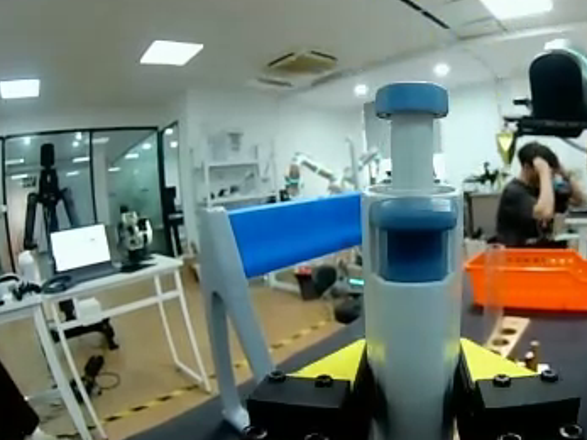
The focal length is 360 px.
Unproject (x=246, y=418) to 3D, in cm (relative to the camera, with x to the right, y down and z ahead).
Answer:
(-7.8, 24.8, 41.1)

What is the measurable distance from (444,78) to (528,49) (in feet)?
5.069

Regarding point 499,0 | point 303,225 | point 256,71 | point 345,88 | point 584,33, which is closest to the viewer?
point 303,225

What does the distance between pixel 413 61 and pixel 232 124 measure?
268.6 cm

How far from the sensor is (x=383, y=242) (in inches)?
3.42

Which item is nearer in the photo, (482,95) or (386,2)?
(386,2)

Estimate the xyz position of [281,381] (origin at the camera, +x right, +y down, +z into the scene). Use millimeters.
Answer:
(-6, 44, 92)

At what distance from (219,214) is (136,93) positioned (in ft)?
17.370

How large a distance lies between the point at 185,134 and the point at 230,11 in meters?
2.315

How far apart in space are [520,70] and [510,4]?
2.277m

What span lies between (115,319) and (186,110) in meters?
2.844

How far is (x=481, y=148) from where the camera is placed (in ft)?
16.429

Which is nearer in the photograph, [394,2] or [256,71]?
[394,2]

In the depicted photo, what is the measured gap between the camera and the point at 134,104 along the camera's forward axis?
17.046 ft

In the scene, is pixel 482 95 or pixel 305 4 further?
pixel 482 95

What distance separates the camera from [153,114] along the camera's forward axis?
567.4cm

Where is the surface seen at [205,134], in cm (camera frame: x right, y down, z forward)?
(-128.7, -115.2, 487.9)

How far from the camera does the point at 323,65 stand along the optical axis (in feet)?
14.371

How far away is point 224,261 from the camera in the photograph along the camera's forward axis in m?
0.328

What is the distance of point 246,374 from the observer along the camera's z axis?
202.6 centimetres

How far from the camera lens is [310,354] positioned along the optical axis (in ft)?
1.948

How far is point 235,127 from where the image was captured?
516.3cm

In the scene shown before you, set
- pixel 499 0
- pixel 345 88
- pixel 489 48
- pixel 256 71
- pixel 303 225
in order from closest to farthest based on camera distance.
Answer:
1. pixel 303 225
2. pixel 499 0
3. pixel 489 48
4. pixel 256 71
5. pixel 345 88
